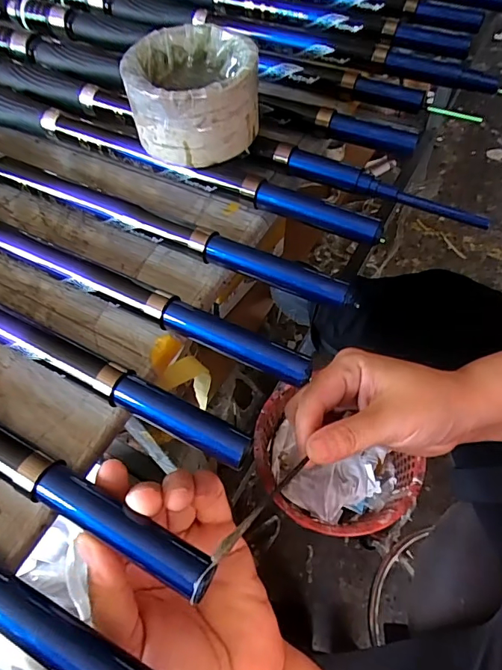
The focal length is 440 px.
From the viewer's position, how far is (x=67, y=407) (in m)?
0.22

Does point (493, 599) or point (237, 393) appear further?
point (237, 393)

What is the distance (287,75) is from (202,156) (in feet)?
0.42

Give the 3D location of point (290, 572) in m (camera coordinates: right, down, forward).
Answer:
(0.078, 0.472, 0.868)

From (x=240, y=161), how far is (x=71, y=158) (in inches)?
5.23

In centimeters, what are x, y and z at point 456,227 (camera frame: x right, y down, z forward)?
(61.9, -32.3, 131.7)

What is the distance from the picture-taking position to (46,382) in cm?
22.9

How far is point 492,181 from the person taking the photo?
144.1cm

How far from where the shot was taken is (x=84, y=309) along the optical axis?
0.827 ft

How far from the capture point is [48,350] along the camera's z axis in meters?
0.22

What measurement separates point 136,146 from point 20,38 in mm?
198

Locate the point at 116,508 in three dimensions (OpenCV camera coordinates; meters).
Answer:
(-0.056, 0.073, 0.184)

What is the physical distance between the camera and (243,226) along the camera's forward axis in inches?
10.99

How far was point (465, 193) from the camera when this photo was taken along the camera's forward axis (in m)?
1.43

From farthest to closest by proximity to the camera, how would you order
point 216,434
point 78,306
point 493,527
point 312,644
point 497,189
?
point 497,189
point 312,644
point 493,527
point 78,306
point 216,434

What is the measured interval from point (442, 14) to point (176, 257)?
0.34m

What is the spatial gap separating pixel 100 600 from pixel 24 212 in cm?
24.7

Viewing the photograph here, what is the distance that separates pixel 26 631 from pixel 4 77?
1.302ft

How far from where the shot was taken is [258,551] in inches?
35.17

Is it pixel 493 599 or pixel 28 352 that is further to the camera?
pixel 493 599

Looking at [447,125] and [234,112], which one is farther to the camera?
[447,125]

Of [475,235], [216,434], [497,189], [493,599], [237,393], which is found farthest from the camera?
[497,189]

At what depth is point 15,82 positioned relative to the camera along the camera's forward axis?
0.36m
